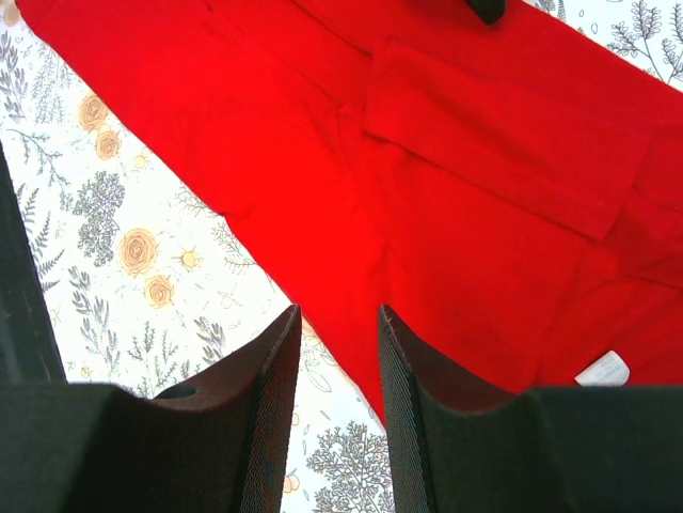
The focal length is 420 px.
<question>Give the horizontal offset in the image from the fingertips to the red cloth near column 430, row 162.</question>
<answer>Around 2 inches right.</answer>
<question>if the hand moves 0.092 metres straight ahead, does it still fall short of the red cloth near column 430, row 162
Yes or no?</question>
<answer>yes</answer>
